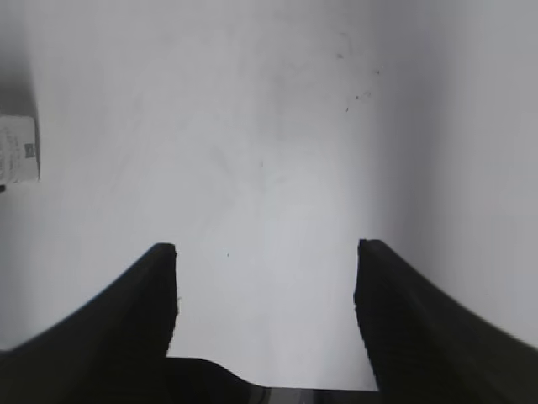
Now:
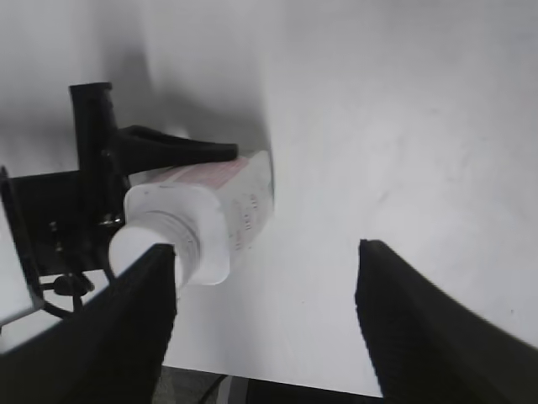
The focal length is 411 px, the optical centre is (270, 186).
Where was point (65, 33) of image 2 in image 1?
out of view
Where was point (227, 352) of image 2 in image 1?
[11, 331]
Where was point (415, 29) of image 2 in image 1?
[137, 29]
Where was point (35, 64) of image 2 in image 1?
out of view
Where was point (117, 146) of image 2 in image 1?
out of view
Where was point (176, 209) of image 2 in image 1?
out of view
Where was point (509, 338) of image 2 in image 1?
on the gripper
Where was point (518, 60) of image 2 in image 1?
[207, 54]
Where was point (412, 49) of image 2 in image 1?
[137, 44]
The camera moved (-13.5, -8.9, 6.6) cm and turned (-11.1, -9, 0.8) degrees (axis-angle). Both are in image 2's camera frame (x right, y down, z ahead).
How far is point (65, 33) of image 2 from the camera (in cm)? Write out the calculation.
Match in image 1: out of view, so can't triangulate
Depth ≈ 29.6 cm
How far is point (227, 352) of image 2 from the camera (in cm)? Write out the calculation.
Match in image 1: (11, 331)
Lens distortion: small
Without the rotation = (11, 331) rotated by (11.1, 9, -0.8) degrees = (104, 241)
Shift in x = 104 − 227 = -123 px
Pixels from centre = 104 − 270 = -166 px
Depth = (focal length × move right − pixels from centre × move ahead) ÷ shift = (411 × (-13.5) − (-166) × 6.6) ÷ (-123) = (-5548.5 − (-1095.6)) ÷ (-123) = -4452.9 ÷ (-123) = 36.2 cm
